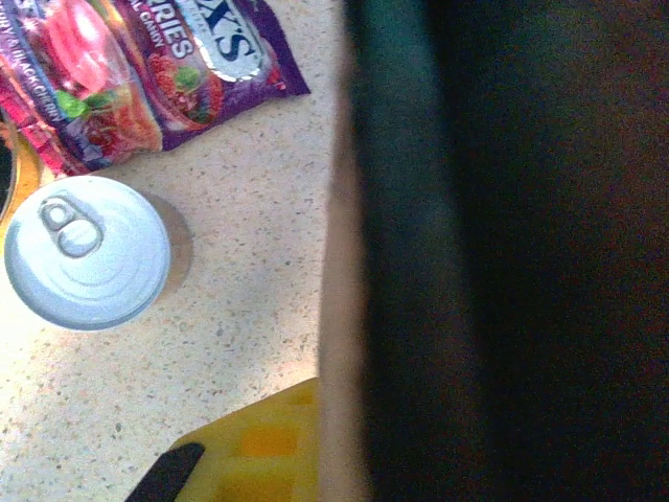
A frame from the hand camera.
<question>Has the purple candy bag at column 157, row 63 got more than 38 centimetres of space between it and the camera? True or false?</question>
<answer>false</answer>
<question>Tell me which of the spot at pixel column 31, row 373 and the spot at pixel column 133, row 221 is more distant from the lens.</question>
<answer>the spot at pixel column 31, row 373</answer>
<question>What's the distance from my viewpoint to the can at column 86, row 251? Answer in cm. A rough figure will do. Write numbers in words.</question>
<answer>twenty centimetres</answer>
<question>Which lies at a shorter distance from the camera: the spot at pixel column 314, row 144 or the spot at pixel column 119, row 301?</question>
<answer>the spot at pixel column 119, row 301</answer>
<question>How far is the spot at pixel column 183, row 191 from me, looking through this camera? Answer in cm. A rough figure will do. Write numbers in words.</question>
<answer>twenty-six centimetres</answer>
